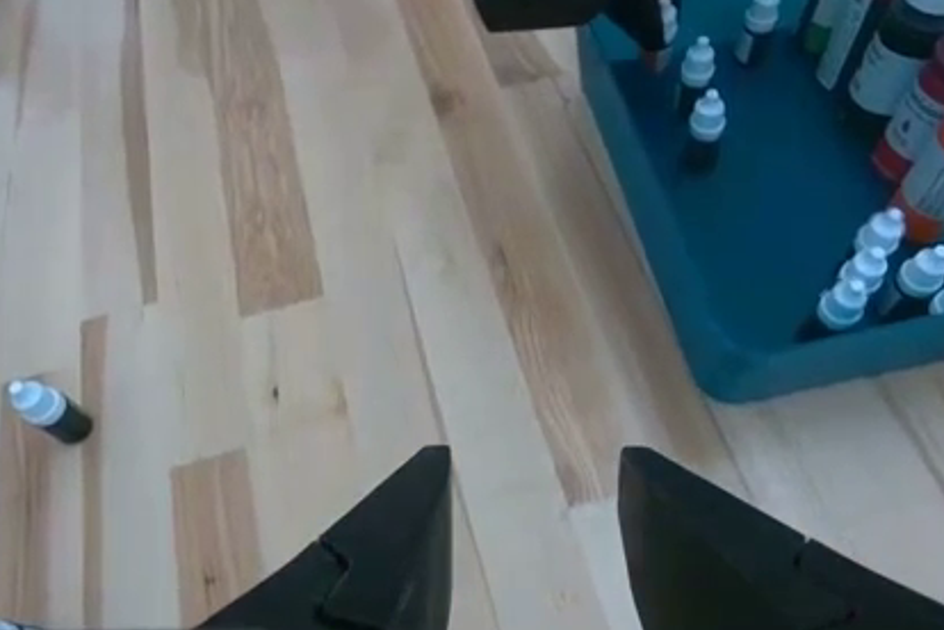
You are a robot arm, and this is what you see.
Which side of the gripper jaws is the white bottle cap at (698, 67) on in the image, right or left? right
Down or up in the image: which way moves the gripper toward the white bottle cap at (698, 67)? up
